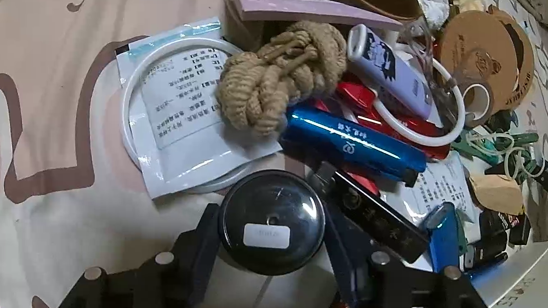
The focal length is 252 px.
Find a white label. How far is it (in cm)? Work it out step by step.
Location: (271, 227)
Edge pixels: (243, 234), (290, 238)
Size in the image = sqrt((290 - 243)**2 + (238 - 234)**2) = 47 px
Physical size ~ 2.0 cm
Depth = focal length * physical size / size in the image = 252 * 2.0 / 47 = 10.7 cm
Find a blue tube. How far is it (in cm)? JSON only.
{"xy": [350, 144], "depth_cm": 12.1}
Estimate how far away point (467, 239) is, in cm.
13.8
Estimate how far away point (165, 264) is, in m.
0.072
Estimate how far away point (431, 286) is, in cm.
6.2
